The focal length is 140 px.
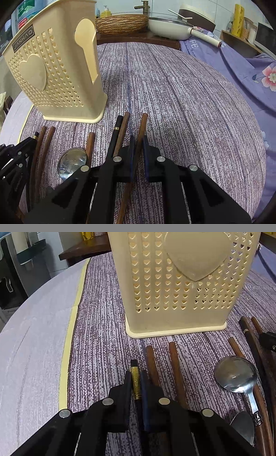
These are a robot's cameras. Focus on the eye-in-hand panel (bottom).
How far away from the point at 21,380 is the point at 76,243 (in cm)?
90.8

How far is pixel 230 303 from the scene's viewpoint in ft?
0.41

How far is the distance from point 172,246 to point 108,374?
0.12 meters

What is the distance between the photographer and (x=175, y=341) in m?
0.15

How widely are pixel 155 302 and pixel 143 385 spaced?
75 mm

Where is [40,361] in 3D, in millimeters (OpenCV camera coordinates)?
(-124, 24, 147)

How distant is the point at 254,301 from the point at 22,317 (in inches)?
18.35

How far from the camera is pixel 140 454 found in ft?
0.29

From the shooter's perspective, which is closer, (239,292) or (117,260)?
(117,260)

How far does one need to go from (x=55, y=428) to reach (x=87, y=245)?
79.8 centimetres

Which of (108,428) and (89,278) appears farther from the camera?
(89,278)

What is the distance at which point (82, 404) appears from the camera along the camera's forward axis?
0.12 meters

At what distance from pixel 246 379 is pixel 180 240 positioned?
0.14 m

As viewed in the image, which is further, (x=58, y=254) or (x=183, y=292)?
(x=58, y=254)

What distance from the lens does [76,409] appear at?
113 mm

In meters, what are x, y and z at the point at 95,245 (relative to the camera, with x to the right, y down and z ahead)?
(-0.211, -0.482, 0.541)

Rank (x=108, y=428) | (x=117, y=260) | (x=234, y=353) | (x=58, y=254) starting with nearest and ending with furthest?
1. (x=108, y=428)
2. (x=117, y=260)
3. (x=234, y=353)
4. (x=58, y=254)

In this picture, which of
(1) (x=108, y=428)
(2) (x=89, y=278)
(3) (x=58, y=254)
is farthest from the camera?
(3) (x=58, y=254)

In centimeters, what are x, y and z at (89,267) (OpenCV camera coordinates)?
(-11.8, -18.3, 29.0)

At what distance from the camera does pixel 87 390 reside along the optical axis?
125 millimetres

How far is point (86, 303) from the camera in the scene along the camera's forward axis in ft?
0.68

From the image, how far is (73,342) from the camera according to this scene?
163 millimetres

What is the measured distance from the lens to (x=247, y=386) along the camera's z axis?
99mm
